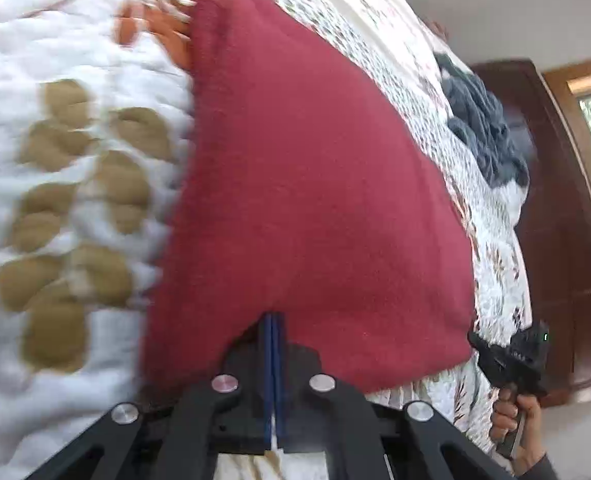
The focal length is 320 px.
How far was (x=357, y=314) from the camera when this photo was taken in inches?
7.11

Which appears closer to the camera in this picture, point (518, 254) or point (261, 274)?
point (261, 274)

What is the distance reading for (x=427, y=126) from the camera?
548 mm

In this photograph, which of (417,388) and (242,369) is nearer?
(242,369)

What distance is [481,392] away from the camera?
0.506 meters

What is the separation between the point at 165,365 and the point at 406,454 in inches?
3.06

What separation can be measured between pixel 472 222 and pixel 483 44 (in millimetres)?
1723

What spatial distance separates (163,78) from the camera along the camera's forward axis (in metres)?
0.113

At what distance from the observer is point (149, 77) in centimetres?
10.7

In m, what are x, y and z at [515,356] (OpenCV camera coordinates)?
(0.355, 0.179, 0.388)

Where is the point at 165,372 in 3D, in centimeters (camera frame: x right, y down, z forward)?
(-4.2, 4.4, 9.1)

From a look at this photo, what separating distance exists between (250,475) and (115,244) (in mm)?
100

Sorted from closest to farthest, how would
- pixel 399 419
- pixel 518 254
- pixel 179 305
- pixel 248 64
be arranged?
1. pixel 399 419
2. pixel 179 305
3. pixel 248 64
4. pixel 518 254

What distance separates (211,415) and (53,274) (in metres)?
0.058

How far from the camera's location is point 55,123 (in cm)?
7.4

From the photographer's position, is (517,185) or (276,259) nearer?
(276,259)

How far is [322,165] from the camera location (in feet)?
0.538

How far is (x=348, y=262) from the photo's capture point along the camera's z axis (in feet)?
0.557

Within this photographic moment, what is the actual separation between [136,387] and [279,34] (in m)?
0.213

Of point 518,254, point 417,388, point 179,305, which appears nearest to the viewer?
point 179,305

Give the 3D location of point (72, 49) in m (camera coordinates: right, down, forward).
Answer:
(-0.082, -0.074, 0.081)

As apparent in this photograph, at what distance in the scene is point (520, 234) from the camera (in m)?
1.165

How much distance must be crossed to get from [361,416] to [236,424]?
31 millimetres
